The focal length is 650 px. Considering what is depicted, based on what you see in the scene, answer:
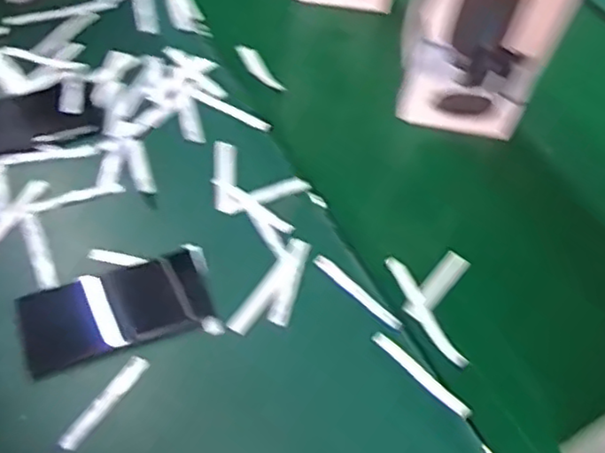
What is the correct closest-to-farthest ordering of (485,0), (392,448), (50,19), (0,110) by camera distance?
(392,448) < (485,0) < (0,110) < (50,19)

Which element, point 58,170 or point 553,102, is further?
point 553,102

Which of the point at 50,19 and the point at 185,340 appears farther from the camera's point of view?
the point at 50,19

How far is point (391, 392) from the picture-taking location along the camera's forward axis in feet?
1.853

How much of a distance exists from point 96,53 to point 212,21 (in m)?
1.321

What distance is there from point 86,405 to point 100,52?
0.435 m

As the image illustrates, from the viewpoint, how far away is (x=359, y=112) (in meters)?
0.952

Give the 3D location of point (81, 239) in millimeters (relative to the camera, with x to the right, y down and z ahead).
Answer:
(-232, 14, 678)

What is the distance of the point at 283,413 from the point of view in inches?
22.26

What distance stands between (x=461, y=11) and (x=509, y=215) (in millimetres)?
253

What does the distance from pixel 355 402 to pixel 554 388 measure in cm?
25.2

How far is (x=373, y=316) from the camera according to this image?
58.7 centimetres

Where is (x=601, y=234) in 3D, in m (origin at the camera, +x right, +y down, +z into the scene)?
(0.319, 0.009, 0.705)

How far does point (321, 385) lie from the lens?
1.878 feet

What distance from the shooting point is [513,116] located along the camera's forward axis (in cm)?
71.3

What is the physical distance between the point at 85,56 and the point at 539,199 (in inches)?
21.66

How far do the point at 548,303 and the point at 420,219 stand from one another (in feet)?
0.591

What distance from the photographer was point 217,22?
203.3cm

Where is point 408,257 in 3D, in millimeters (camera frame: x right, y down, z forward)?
(133, 39, 820)

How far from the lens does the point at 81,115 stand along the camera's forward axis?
70.0 centimetres

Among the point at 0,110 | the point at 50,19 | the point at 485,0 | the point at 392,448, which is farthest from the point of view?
the point at 50,19

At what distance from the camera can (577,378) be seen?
68.4 cm

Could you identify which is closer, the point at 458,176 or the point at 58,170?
the point at 58,170
